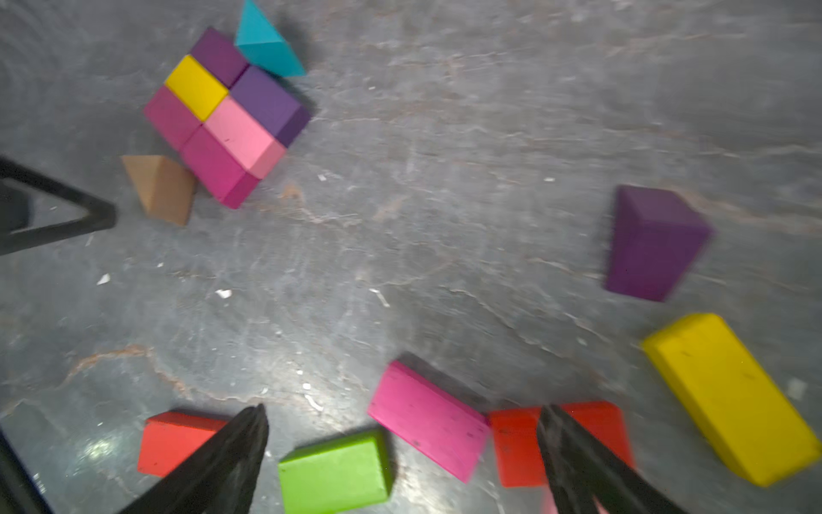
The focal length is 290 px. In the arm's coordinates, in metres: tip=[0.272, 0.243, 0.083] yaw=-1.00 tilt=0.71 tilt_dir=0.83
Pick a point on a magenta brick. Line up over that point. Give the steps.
Magenta brick: at (229, 183)
Going straight down, the gripper lands at: (429, 384)
Gap right in the image ≈ -0.141 m
Gap up in the image ≈ 0.120 m
Image right, in the arm's axes = (cos(yaw), sin(yaw)) = (cos(-1.00), sin(-1.00)) = (0.540, -0.841)
Image up, in the arm's axes = (-sin(yaw), cos(yaw)) = (0.841, 0.540)
Move = gap right · image right + gap up · image up = -0.141 · (0.540, -0.841) + 0.120 · (0.841, 0.540) = (0.025, 0.183) m
Target = tip + move = (0.272, 0.243) + (0.025, 0.183) = (0.297, 0.426) m
Length of the move = √(0.025² + 0.183²) = 0.185 m
Already lined up (within 0.02 m)? 0.185 ≥ 0.02, so no
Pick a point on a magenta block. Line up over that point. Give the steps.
Magenta block: at (412, 407)
Going straight down, the gripper lands at: (429, 384)
Gap right in the image ≈ -0.009 m
Gap up in the image ≈ -0.011 m
Image right, in the arm's axes = (cos(yaw), sin(yaw)) = (cos(-1.00), sin(-1.00)) = (0.540, -0.841)
Image up, in the arm's axes = (-sin(yaw), cos(yaw)) = (0.841, 0.540)
Move = gap right · image right + gap up · image up = -0.009 · (0.540, -0.841) + (-0.011) · (0.841, 0.540) = (-0.014, 0.002) m
Target = tip + move = (0.272, 0.243) + (-0.014, 0.002) = (0.258, 0.245) m
Length of the move = √((-0.014)² + 0.002²) = 0.014 m
Already lined up (within 0.02 m)? 0.014 < 0.02, so yes
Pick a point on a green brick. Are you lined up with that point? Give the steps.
Green brick: at (335, 475)
Going straight down, the gripper lands at: (429, 384)
Gap right in the image ≈ -0.052 m
Gap up in the image ≈ -0.045 m
Image right, in the arm's axes = (cos(yaw), sin(yaw)) = (cos(-1.00), sin(-1.00)) = (0.540, -0.841)
Image up, in the arm's axes = (-sin(yaw), cos(yaw)) = (0.841, 0.540)
Move = gap right · image right + gap up · image up = -0.052 · (0.540, -0.841) + (-0.045) · (0.841, 0.540) = (-0.066, 0.019) m
Target = tip + move = (0.272, 0.243) + (-0.066, 0.019) = (0.206, 0.262) m
Length of the move = √((-0.066)² + 0.019²) = 0.069 m
Lined up (within 0.02 m)? 0.069 ≥ 0.02, so no
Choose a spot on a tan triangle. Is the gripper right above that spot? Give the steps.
Tan triangle: at (141, 165)
Going straight down, the gripper lands at: (429, 384)
Gap right in the image ≈ -0.204 m
Gap up in the image ≈ 0.132 m
Image right, in the arm's axes = (cos(yaw), sin(yaw)) = (cos(-1.00), sin(-1.00)) = (0.540, -0.841)
Image up, in the arm's axes = (-sin(yaw), cos(yaw)) = (0.841, 0.540)
Move = gap right · image right + gap up · image up = -0.204 · (0.540, -0.841) + 0.132 · (0.841, 0.540) = (0.001, 0.243) m
Target = tip + move = (0.272, 0.243) + (0.001, 0.243) = (0.273, 0.486) m
Length of the move = √(0.001² + 0.243²) = 0.243 m
Lined up (within 0.02 m)? 0.243 ≥ 0.02, so no
